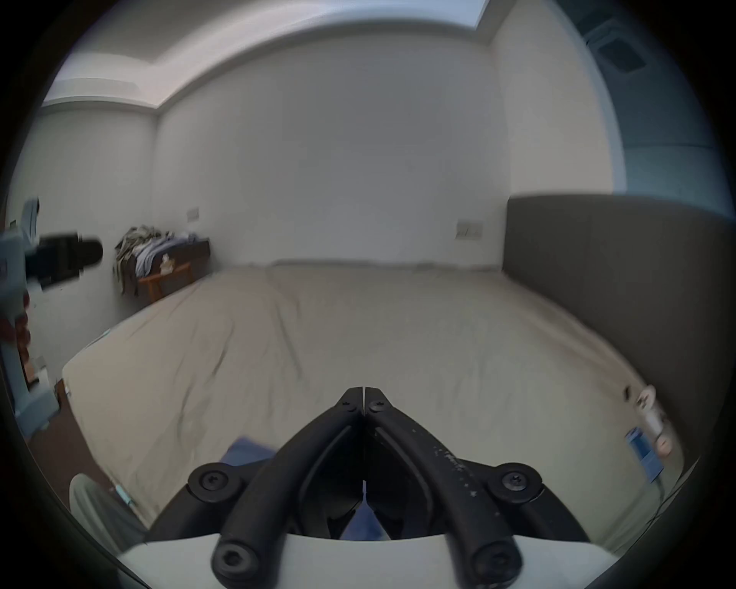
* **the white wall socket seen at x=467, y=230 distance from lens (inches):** 49.2
